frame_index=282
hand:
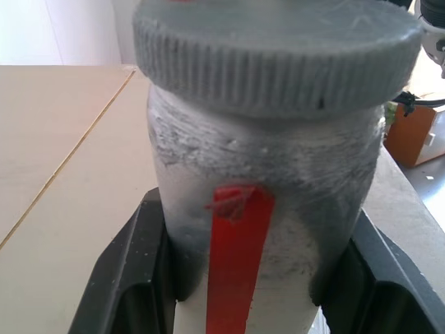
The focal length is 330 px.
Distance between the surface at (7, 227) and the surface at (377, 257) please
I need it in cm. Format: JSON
{"answer_cm": 32.0}
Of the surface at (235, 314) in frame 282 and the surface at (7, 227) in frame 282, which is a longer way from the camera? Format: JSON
{"answer": "surface at (7, 227) in frame 282"}
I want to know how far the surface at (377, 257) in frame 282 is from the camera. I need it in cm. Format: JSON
{"answer_cm": 6.5}
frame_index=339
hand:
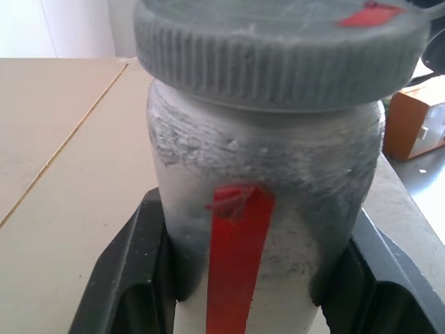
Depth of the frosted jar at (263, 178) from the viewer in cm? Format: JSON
{"answer_cm": 5.4}
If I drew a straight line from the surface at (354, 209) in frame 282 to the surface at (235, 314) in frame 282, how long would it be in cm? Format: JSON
{"answer_cm": 3.3}
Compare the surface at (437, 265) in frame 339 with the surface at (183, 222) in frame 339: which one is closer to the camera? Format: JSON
{"answer": "surface at (183, 222) in frame 339"}
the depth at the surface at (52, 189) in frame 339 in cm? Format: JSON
{"answer_cm": 32.3}
